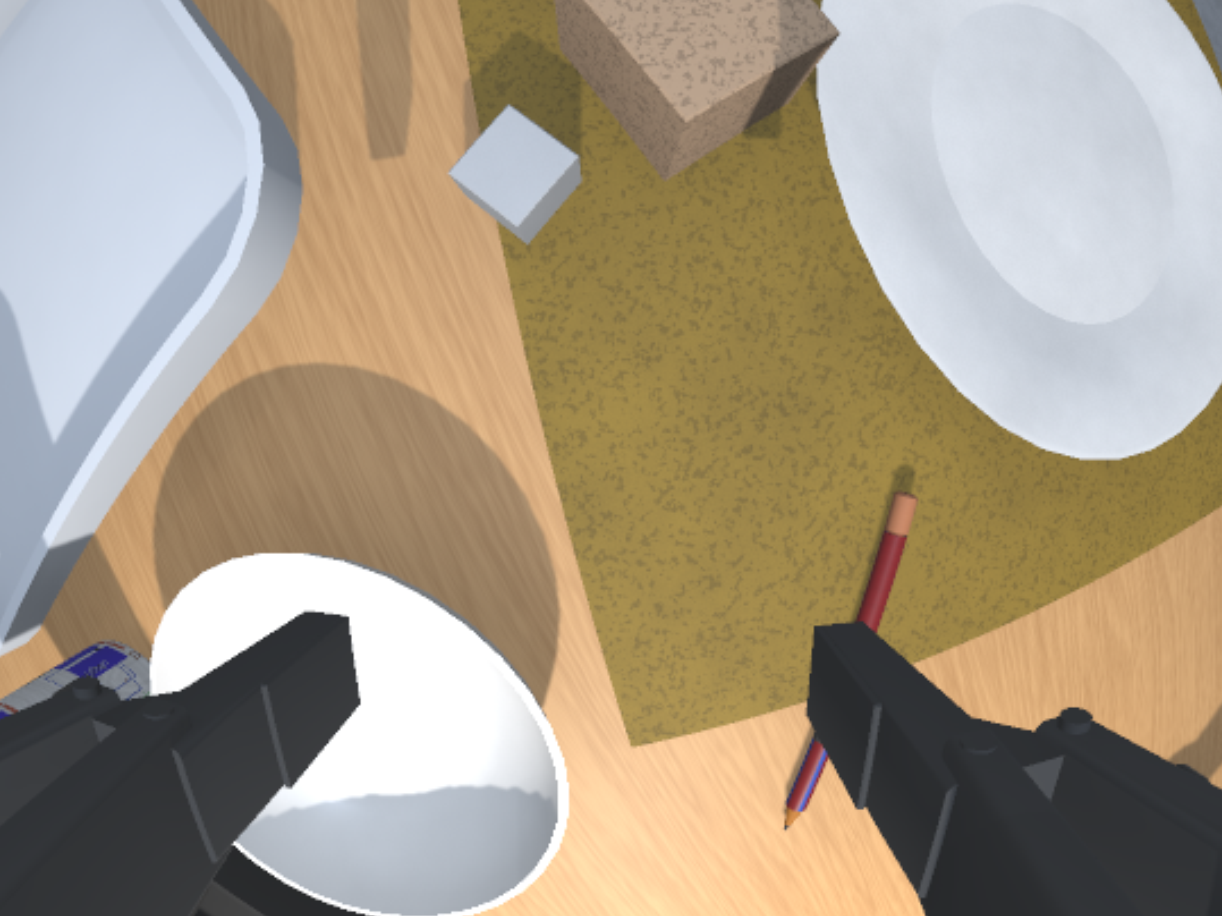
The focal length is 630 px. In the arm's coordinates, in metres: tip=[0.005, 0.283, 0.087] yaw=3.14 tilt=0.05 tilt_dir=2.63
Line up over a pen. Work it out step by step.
Pen: at (871, 615)
Where the gripper would land: (585, 538)
Gap right in the image ≈ 0.099 m
Gap up in the image ≈ -0.030 m
Image right, in the arm's axes = (cos(yaw), sin(yaw)) = (cos(3.14), sin(3.14)) = (-1.000, 0.002)
Image up, in the arm's axes = (-sin(yaw), cos(yaw)) = (-0.002, -1.000)
Move = gap right × image right + gap up × image up = 0.099 × (-1.000, 0.002) + (-0.030) × (-0.002, -1.000) = (-0.099, 0.030) m
Target = tip + move = (0.005, 0.283) + (-0.099, 0.030) = (-0.094, 0.313) m
Length of the move = √((-0.099)² + 0.030²) = 0.103 m
Lined up to begin with (within 0.02 m)? 0.103 ≥ 0.02, so no
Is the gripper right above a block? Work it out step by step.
Block: at (518, 173)
Where the gripper would land: (585, 538)
Gap right in the image ≈ -0.019 m
Gap up in the image ≈ 0.112 m
Image right, in the arm's axes = (cos(yaw), sin(yaw)) = (cos(3.14), sin(3.14)) = (-1.000, 0.002)
Image up, in the arm's axes = (-sin(yaw), cos(yaw)) = (-0.002, -1.000)
Move = gap right × image right + gap up × image up = -0.019 × (-1.000, 0.002) + 0.112 × (-0.002, -1.000) = (0.019, -0.112) m
Target = tip + move = (0.005, 0.283) + (0.019, -0.112) = (0.024, 0.171) m
Length of the move = √(0.019² + (-0.112)²) = 0.114 m
Lined up (within 0.02 m)? 0.114 ≥ 0.02, so no
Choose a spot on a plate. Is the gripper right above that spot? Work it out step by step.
Plate: at (1037, 168)
Where the gripper would land: (585, 538)
Gap right in the image ≈ 0.175 m
Gap up in the image ≈ 0.137 m
Image right, in the arm's axes = (cos(yaw), sin(yaw)) = (cos(3.14), sin(3.14)) = (-1.000, 0.002)
Image up, in the arm's axes = (-sin(yaw), cos(yaw)) = (-0.002, -1.000)
Move = gap right × image right + gap up × image up = 0.175 × (-1.000, 0.002) + 0.137 × (-0.002, -1.000) = (-0.175, -0.137) m
Target = tip + move = (0.005, 0.283) + (-0.175, -0.137) = (-0.170, 0.146) m
Length of the move = √((-0.175)² + (-0.137)²) = 0.222 m
Lined up (within 0.02 m)? 0.222 ≥ 0.02, so no
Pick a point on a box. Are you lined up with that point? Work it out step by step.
Box: at (685, 28)
Where the gripper would land: (585, 538)
Gap right in the image ≈ 0.026 m
Gap up in the image ≈ 0.145 m
Image right, in the arm's axes = (cos(yaw), sin(yaw)) = (cos(3.14), sin(3.14)) = (-1.000, 0.002)
Image up, in the arm's axes = (-sin(yaw), cos(yaw)) = (-0.002, -1.000)
Move = gap right × image right + gap up × image up = 0.026 × (-1.000, 0.002) + 0.145 × (-0.002, -1.000) = (-0.026, -0.145) m
Target = tip + move = (0.005, 0.283) + (-0.026, -0.145) = (-0.021, 0.138) m
Length of the move = √((-0.026)² + (-0.145)²) = 0.147 m
Lined up (within 0.02 m)? 0.147 ≥ 0.02, so no
